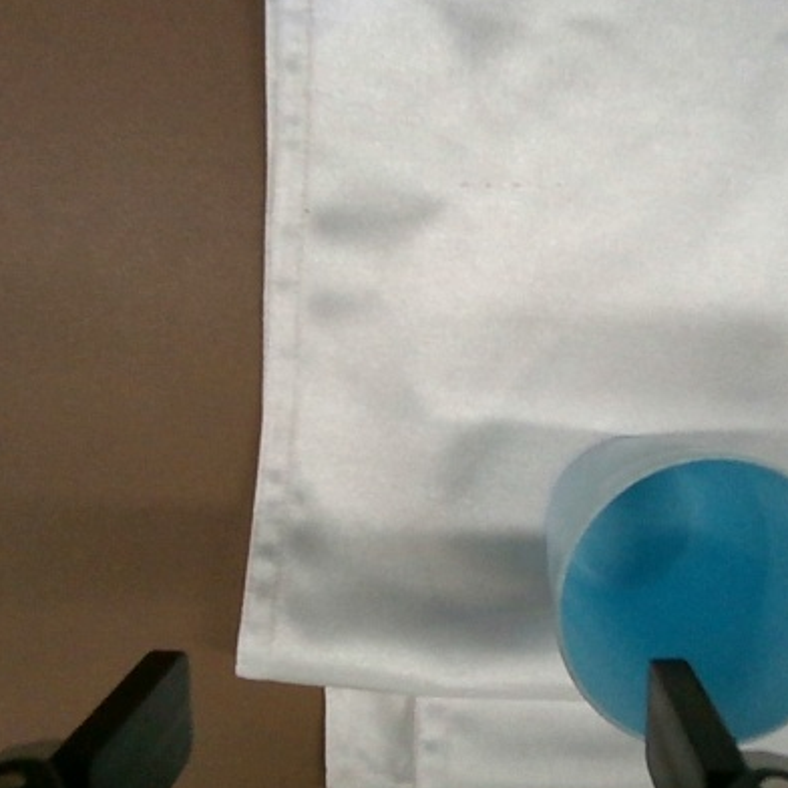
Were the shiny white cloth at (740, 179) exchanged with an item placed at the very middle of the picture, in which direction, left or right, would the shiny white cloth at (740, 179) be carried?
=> left
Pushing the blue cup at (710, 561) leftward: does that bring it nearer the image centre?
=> yes
